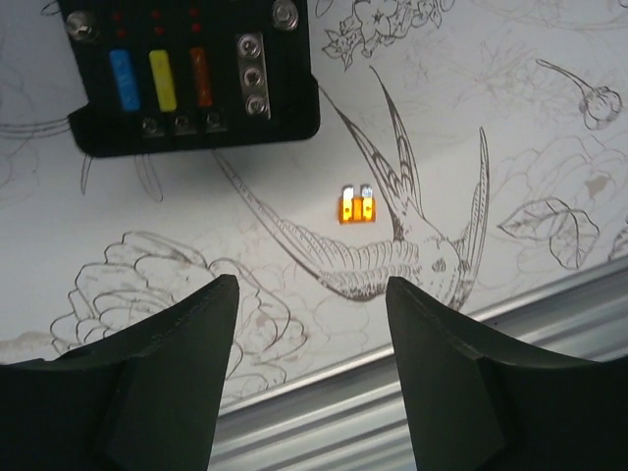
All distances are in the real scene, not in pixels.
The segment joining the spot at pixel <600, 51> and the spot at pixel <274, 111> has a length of 15.4 centimeters.
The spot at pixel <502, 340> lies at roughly 8.3 centimeters from the camera.
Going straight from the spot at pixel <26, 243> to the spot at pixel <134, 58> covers 11.5 centimeters.
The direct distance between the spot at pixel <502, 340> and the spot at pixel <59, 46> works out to 18.5 centimeters.
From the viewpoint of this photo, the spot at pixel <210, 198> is 18.5 centimeters away.
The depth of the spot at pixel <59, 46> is 15.0 centimeters.
